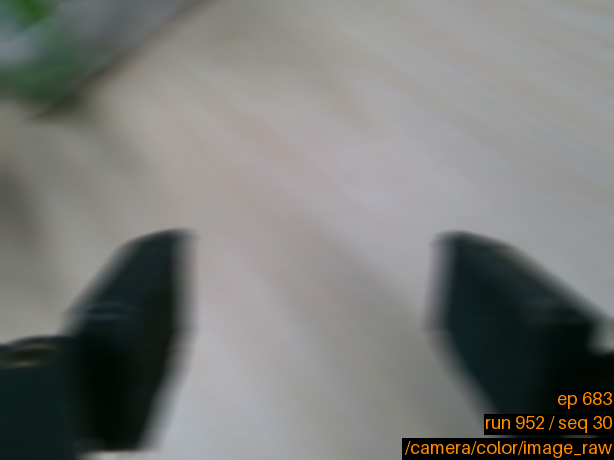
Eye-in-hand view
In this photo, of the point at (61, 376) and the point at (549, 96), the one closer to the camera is the point at (61, 376).
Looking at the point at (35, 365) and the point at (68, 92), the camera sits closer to the point at (35, 365).
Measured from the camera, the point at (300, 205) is 21.4 cm away.
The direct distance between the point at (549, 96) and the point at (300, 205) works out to 11.6 cm.
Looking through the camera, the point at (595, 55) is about 21.3 cm away.
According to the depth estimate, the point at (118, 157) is 25.6 cm from the camera.
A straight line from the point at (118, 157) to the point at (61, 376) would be 21.9 cm long.
